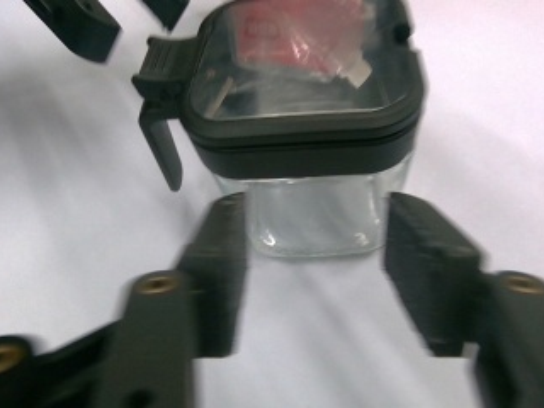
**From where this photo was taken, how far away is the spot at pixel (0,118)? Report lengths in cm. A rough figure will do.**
27 cm

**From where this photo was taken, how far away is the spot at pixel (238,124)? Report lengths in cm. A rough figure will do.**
11 cm

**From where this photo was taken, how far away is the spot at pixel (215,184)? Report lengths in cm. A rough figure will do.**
21 cm

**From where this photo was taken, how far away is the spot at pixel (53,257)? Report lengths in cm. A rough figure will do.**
20 cm

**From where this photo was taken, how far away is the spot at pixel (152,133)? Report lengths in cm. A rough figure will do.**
14 cm

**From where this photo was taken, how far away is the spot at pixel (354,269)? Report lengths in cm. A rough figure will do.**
17 cm

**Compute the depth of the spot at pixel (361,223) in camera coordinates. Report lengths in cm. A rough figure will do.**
17 cm

